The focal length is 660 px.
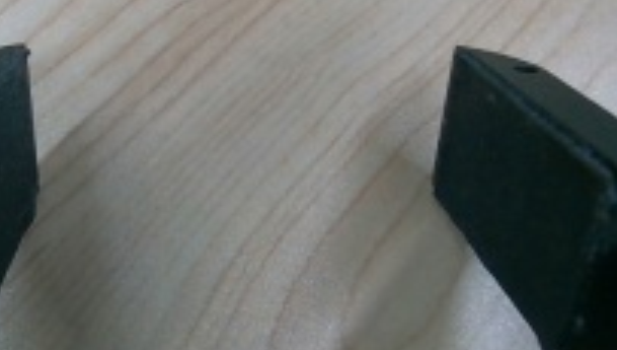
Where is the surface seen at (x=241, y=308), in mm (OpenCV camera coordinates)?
(-10, 20, 99)

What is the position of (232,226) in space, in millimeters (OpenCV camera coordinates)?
(-12, 8, 104)

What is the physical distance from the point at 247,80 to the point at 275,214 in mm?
24

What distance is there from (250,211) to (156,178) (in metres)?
0.02

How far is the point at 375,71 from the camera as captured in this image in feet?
0.39

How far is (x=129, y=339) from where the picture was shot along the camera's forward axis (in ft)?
0.31

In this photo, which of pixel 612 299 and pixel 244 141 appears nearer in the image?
pixel 612 299

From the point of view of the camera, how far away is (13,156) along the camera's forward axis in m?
0.08

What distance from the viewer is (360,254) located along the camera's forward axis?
10.6cm

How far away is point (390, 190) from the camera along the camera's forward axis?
110mm

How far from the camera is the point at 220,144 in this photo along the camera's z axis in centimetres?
10.8

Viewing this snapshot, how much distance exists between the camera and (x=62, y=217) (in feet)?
0.33

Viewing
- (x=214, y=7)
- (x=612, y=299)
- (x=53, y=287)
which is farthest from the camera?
(x=214, y=7)

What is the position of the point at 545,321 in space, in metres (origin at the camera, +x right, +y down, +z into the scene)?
(0.023, 0.015, 0.073)

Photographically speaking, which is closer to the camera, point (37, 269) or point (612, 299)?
point (612, 299)

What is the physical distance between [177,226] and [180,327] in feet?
0.05

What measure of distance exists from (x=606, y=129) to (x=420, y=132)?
0.04 metres

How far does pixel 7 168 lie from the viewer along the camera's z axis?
0.08 meters

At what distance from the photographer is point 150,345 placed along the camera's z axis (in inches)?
3.75

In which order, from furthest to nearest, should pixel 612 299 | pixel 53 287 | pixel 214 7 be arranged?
1. pixel 214 7
2. pixel 53 287
3. pixel 612 299

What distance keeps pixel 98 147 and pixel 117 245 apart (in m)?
0.02
